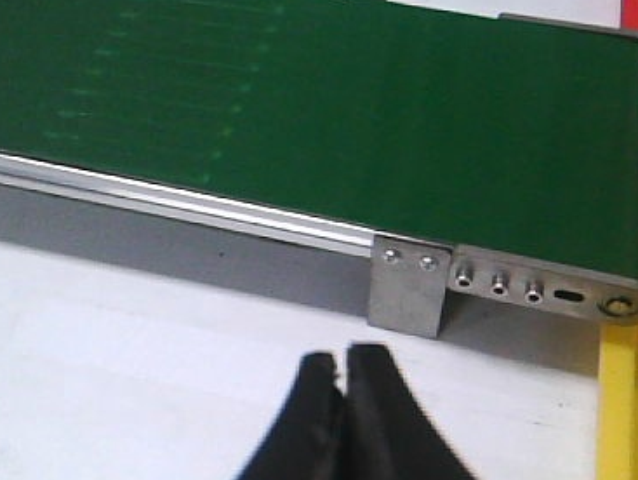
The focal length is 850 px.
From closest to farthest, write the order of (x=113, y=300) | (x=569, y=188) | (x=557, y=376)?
(x=569, y=188) → (x=557, y=376) → (x=113, y=300)

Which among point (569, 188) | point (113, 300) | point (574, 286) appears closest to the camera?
point (574, 286)

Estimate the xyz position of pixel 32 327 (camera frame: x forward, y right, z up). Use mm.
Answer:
(408, -134, -41)

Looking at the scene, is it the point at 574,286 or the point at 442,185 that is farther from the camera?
the point at 442,185

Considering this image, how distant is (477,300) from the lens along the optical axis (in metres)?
0.415

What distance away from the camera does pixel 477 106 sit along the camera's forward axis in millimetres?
393

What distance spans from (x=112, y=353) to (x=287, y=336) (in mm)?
81

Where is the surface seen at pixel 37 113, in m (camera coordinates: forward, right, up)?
(0.393, -0.129, 0.058)

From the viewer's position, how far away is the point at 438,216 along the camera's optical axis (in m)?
0.356

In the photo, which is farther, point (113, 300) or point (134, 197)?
point (113, 300)

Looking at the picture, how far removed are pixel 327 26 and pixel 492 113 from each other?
9.8cm

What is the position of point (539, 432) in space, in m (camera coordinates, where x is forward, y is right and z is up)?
(0.375, 0.095, -0.082)

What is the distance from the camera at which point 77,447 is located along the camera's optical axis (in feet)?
1.226

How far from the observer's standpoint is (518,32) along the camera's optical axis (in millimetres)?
424

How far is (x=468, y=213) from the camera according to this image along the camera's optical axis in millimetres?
357

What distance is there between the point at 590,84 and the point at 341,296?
0.512 feet

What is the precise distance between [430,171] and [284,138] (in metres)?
0.067

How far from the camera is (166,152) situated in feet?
1.240

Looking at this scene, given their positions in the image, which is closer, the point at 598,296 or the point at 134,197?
the point at 598,296

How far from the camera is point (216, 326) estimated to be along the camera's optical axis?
16.08 inches

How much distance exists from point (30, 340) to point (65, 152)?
91 millimetres

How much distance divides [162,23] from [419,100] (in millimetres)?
138

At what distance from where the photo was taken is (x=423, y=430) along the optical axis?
0.091m
